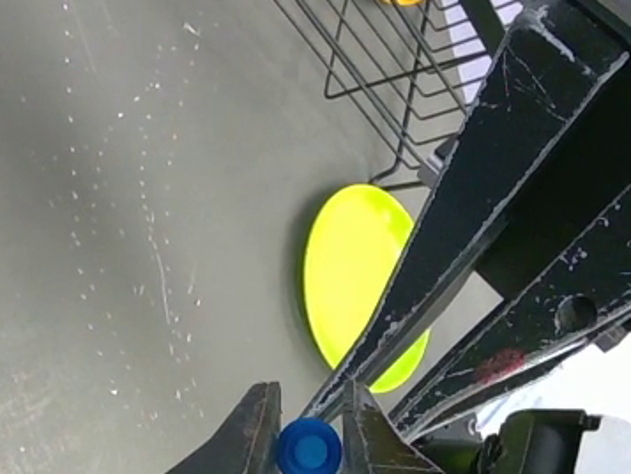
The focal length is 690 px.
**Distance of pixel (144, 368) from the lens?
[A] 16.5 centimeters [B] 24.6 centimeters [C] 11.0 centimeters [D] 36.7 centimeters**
[D]

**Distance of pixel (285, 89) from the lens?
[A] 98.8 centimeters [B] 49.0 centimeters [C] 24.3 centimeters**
[B]

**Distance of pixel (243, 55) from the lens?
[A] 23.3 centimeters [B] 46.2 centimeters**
[B]

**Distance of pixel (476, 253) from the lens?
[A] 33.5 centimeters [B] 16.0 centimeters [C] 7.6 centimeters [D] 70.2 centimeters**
[B]

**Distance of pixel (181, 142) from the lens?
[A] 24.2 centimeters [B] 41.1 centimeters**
[B]

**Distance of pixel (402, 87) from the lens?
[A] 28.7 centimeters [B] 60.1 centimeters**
[B]

